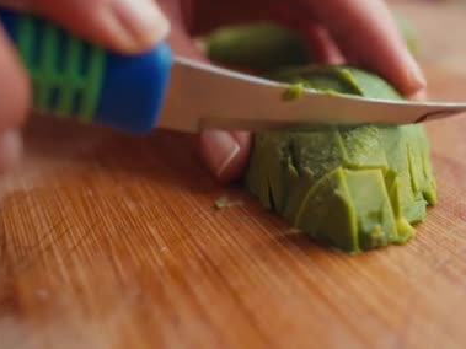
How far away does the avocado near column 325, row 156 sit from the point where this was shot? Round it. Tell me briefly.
About 10 inches from the camera.
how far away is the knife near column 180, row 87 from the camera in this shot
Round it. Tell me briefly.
About 9 inches.
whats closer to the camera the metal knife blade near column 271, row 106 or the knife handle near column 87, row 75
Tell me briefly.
Should be the knife handle.
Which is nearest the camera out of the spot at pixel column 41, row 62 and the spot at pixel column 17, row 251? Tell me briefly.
Looks like the spot at pixel column 41, row 62.
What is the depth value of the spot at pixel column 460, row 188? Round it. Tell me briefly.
Around 11 inches.
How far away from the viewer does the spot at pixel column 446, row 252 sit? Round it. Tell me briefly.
It's about 10 inches away.
